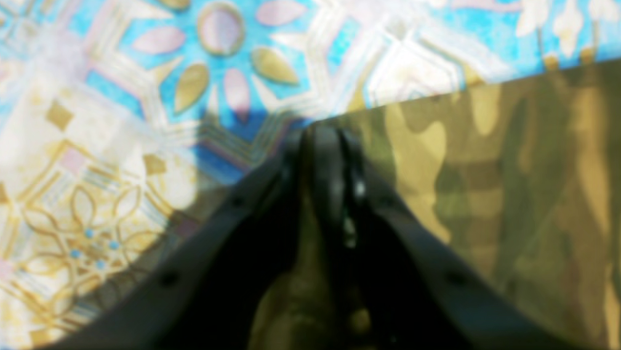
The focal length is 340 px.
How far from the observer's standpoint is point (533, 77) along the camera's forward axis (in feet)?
0.40

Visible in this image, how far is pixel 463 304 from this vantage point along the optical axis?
0.193 feet

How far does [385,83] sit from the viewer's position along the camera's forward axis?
12.1 cm

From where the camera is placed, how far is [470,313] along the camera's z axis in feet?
0.19

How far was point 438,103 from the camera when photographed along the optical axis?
121 millimetres

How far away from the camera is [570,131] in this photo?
120 millimetres
